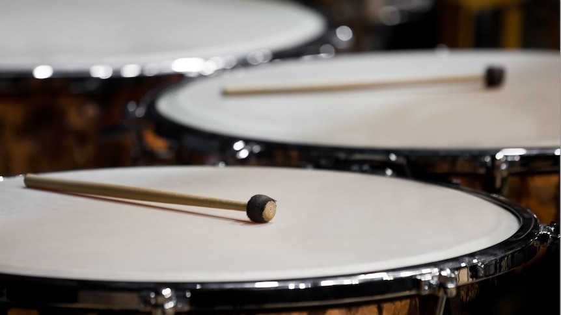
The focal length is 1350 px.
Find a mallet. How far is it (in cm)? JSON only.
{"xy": [318, 86], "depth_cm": 168.1}
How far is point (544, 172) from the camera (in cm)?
142.8
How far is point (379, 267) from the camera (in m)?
1.145
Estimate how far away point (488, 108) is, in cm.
160.1
